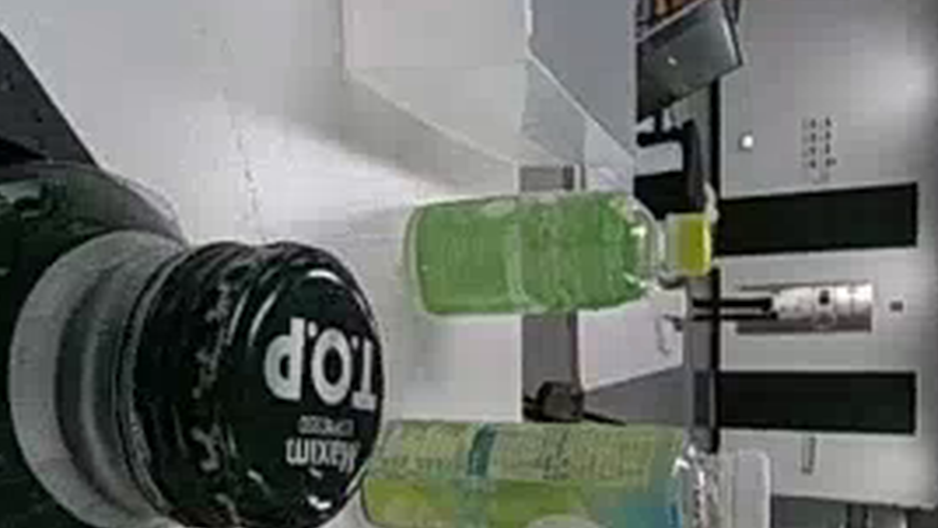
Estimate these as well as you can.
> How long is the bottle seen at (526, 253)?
Approximately 152mm.
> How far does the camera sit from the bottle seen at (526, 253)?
I'd say 384mm.
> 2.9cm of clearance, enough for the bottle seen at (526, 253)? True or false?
False
